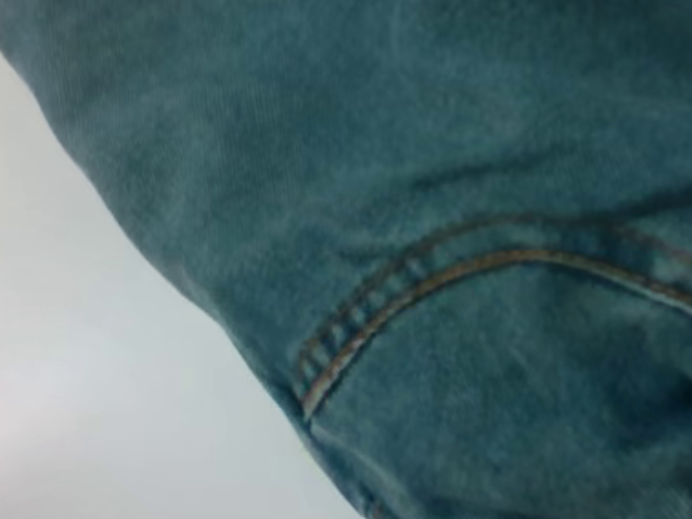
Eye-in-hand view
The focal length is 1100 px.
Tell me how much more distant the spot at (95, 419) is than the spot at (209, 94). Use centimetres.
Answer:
From the camera, the spot at (95, 419) is more distant than the spot at (209, 94) by 3.7 centimetres.
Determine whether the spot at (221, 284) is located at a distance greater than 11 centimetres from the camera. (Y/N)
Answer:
Y
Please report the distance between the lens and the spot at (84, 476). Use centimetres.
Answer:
Along the camera's viewing axis, the spot at (84, 476) is 27.8 centimetres out.
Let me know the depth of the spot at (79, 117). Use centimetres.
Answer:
Along the camera's viewing axis, the spot at (79, 117) is 25.6 centimetres out.
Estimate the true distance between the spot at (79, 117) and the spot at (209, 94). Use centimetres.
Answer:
Taking depth into account, the spot at (79, 117) and the spot at (209, 94) are 3.3 centimetres apart.
